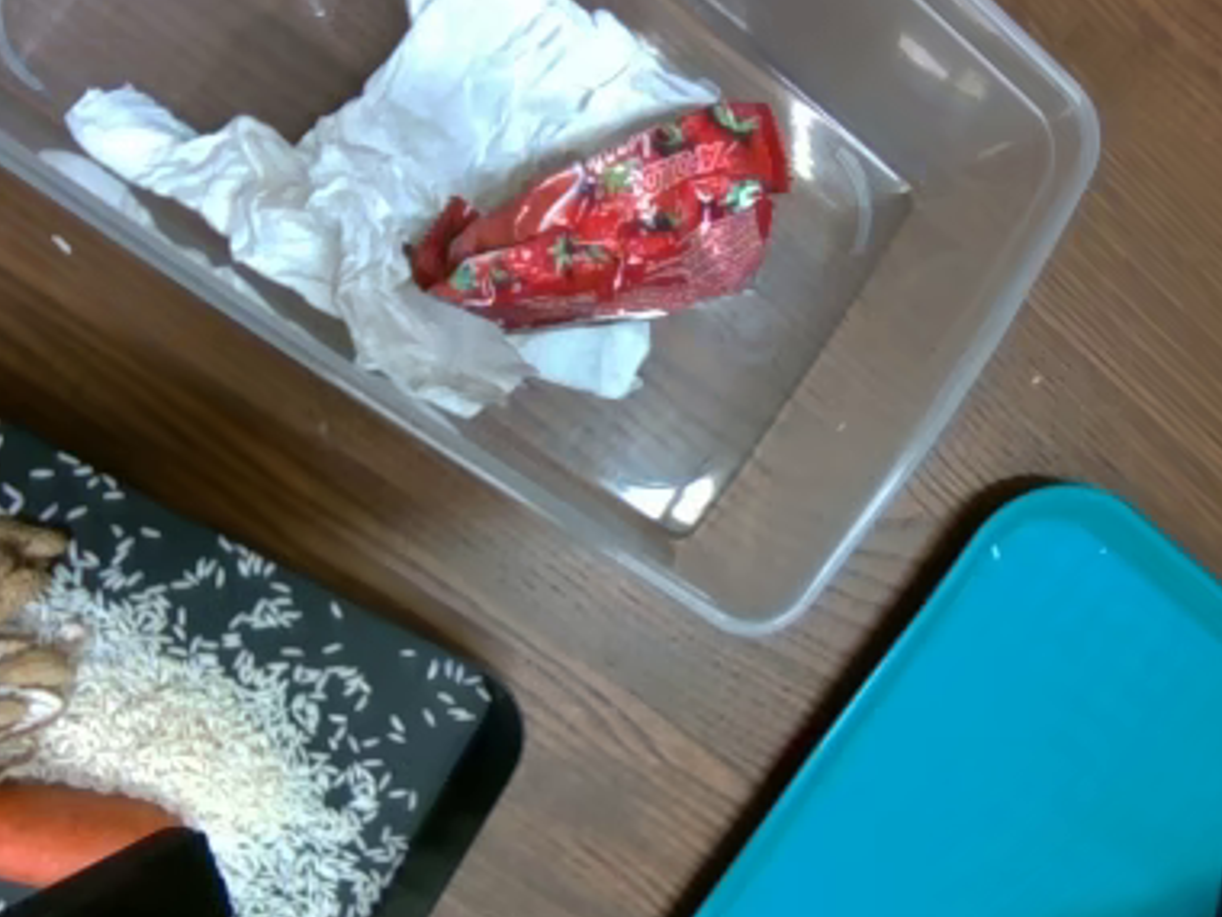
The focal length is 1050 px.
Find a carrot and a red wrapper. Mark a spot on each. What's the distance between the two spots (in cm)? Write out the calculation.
Carrot: pixel (24, 834), depth ≈ 32.0 cm
Red wrapper: pixel (631, 239), depth ≈ 30.8 cm
Difference in the image plane ≈ 26.2 cm
Depth difference = 32.0 − 30.8 = 1.2 cm
Straight-line distance = √(difference in the image plane² + depth difference²) = √(26.2² + 1.2²) = 26.2 cm
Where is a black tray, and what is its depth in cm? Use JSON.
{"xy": [451, 760], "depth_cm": 36.8}
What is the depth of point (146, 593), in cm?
33.6
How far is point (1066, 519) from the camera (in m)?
0.414
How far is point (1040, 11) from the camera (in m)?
0.393
